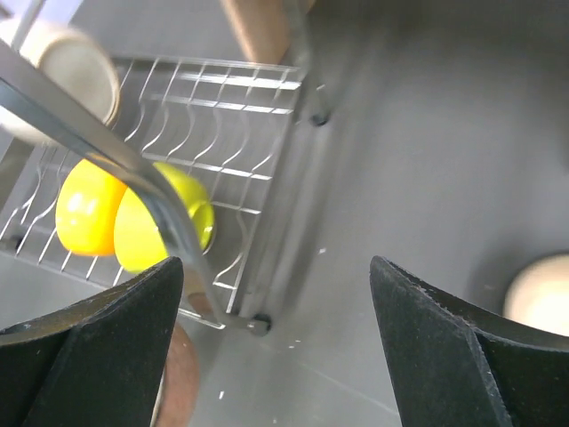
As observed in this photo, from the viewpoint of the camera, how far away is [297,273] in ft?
1.28

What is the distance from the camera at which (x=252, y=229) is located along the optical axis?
1.366 ft

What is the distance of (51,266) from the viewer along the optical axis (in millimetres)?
468

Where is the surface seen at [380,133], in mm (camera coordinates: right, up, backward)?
(117, 100, -420)

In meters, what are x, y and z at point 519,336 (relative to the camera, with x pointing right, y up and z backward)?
(0.047, -0.024, -0.069)

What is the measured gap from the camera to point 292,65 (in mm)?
479

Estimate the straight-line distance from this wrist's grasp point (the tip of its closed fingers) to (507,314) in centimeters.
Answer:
22.9

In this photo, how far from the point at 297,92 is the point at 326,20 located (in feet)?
0.41

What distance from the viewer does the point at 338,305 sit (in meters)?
0.37

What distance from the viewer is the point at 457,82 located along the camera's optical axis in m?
0.42

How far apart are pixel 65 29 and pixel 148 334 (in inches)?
16.33

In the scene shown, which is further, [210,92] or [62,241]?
[210,92]

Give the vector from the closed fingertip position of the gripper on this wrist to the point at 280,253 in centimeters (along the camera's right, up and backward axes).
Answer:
(-0.1, -2.3, -25.1)

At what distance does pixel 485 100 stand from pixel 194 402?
439 mm

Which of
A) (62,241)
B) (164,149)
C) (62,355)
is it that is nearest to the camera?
(62,355)

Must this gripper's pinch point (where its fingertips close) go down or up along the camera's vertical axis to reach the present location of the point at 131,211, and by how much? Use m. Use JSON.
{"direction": "up", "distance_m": 0.025}

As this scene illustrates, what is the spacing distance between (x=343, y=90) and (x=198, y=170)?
21.7 centimetres

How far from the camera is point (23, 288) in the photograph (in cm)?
46.6

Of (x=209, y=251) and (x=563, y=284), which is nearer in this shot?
(x=563, y=284)

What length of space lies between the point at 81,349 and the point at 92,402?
14 mm

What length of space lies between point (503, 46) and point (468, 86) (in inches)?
2.77

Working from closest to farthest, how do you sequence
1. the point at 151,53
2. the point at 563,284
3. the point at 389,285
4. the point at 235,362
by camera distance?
1. the point at 389,285
2. the point at 563,284
3. the point at 235,362
4. the point at 151,53

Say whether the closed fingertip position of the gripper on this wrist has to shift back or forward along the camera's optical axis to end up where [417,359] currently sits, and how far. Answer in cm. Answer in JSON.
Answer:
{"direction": "back", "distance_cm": 5.1}

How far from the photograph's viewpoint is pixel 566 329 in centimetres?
27.7

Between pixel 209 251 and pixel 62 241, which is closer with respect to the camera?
pixel 62 241

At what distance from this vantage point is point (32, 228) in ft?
1.62

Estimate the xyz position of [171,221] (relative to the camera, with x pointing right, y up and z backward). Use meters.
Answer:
(-0.058, -0.003, -0.178)
